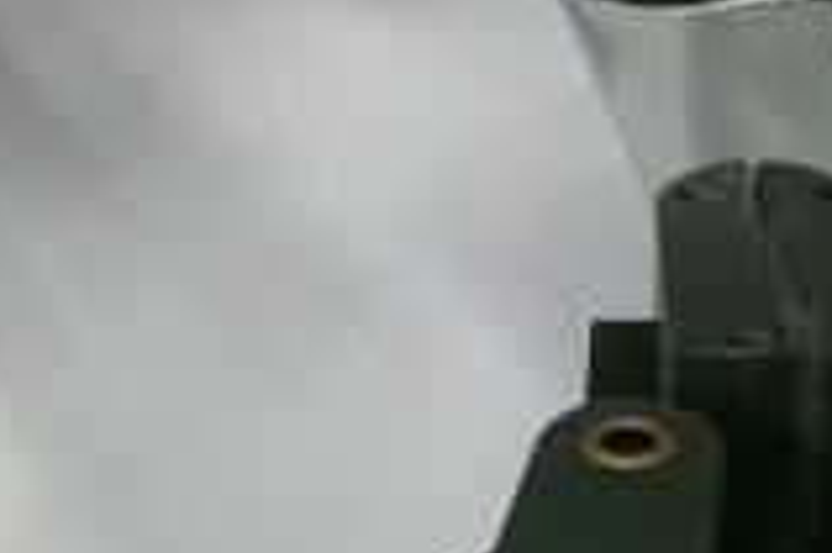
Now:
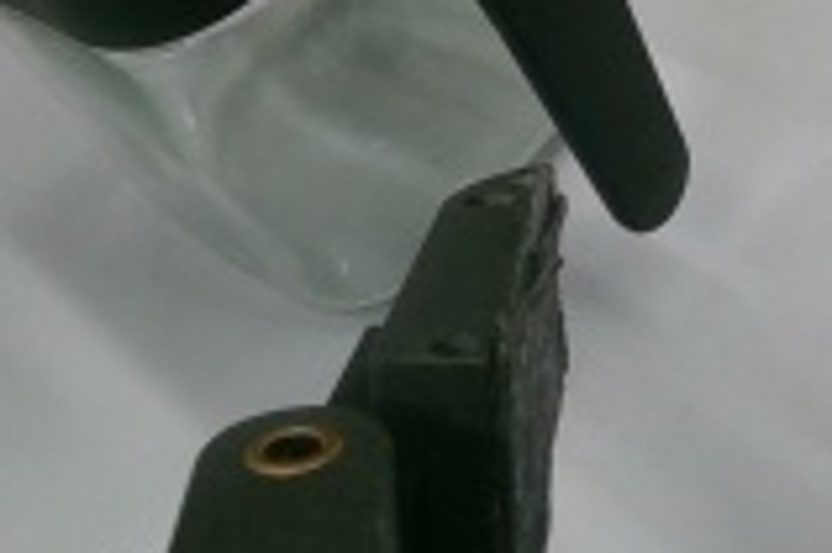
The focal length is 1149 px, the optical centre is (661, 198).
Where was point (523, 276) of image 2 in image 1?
on the gripper
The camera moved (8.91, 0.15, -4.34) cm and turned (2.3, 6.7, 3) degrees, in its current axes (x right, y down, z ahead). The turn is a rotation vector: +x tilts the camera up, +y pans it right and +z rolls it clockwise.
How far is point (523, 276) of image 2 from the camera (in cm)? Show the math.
Match in image 1: it moves with the camera, so can't triangulate
Depth ≈ 8.3 cm
